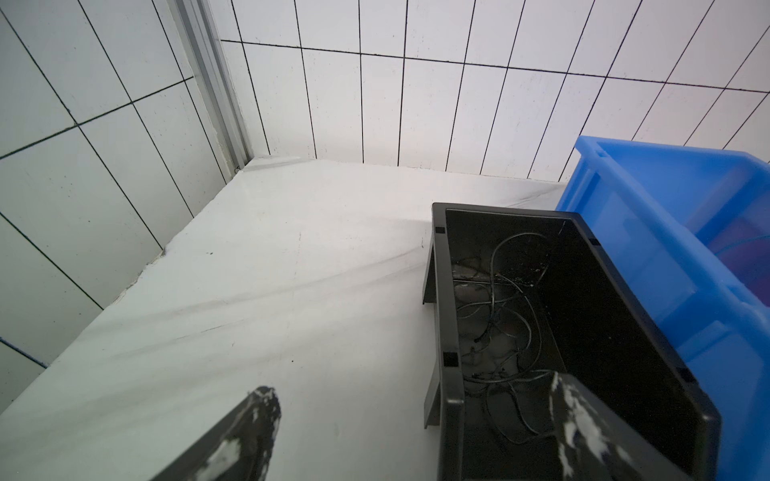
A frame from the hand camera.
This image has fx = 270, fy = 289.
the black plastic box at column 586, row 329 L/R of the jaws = right
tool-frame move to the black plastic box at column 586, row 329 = 130 mm right; 48 mm down; 80 mm forward
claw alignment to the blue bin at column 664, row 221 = 154 mm right; 27 mm up
